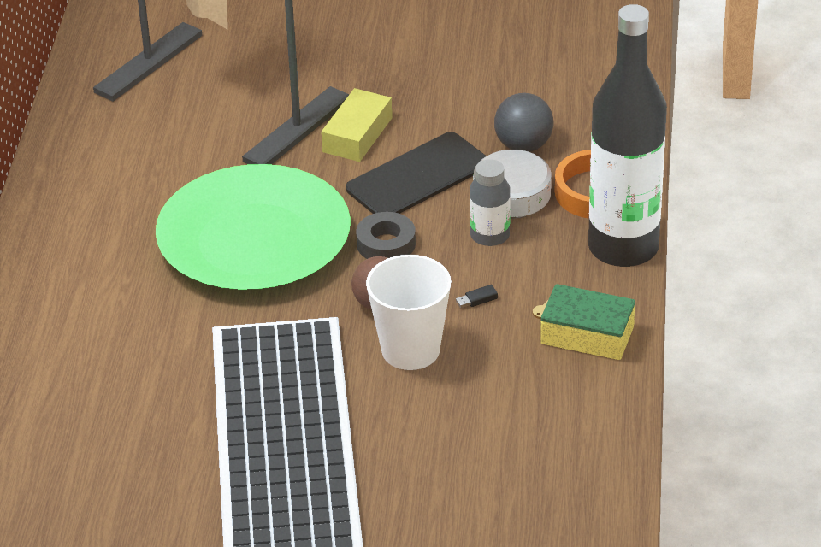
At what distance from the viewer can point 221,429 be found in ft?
7.917

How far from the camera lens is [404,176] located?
271.5 centimetres

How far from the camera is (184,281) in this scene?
8.540 ft

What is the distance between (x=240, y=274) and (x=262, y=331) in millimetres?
108

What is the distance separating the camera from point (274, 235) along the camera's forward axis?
2.651 m

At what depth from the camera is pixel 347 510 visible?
91.43 inches

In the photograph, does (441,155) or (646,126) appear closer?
(646,126)

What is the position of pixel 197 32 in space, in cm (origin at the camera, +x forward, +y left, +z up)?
(292.8, 25.5, 28.9)

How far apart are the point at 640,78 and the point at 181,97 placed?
2.056 feet

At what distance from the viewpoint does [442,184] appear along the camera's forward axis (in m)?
2.704

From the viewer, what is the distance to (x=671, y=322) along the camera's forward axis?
3.648 metres

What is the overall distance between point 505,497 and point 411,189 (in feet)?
1.542

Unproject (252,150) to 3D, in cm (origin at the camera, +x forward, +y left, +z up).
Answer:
(275.1, 17.7, 13.8)

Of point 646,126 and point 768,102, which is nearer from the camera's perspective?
point 646,126

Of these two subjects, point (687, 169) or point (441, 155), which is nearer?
point (441, 155)

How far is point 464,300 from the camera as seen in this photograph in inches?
100.73

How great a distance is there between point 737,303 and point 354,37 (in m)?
0.987
